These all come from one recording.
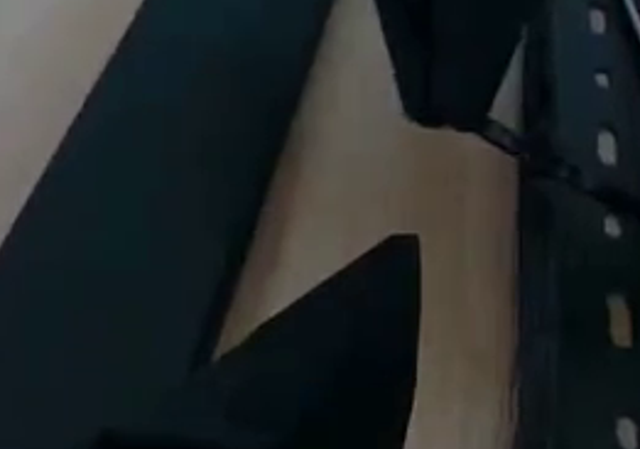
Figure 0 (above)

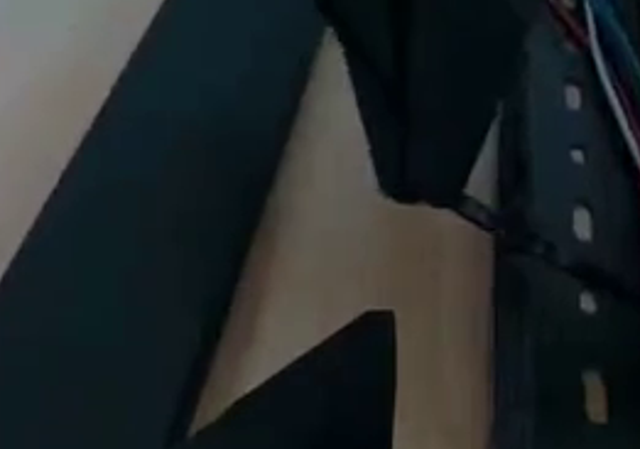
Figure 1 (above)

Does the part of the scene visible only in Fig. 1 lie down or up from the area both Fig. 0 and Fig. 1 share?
up
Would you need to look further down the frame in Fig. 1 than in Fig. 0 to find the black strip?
yes
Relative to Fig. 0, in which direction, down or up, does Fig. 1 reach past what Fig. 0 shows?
up
